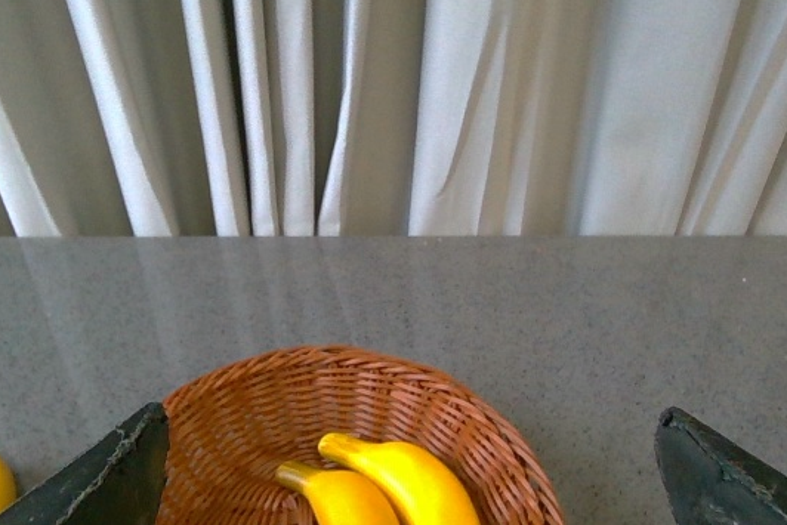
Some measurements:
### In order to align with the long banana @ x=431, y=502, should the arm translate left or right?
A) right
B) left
A

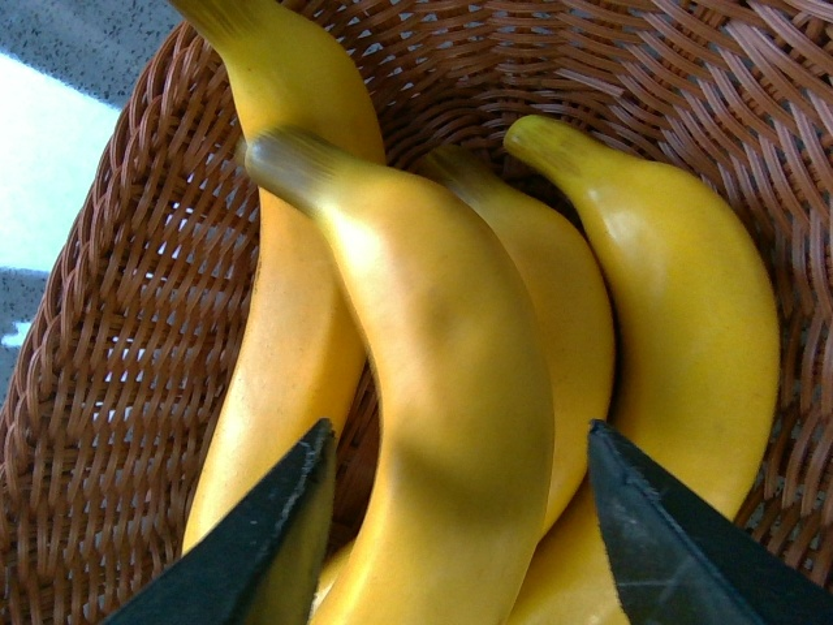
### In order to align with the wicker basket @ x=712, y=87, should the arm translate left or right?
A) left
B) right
B

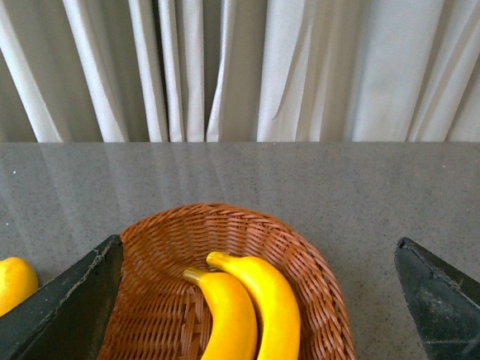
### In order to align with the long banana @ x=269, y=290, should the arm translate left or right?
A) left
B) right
B

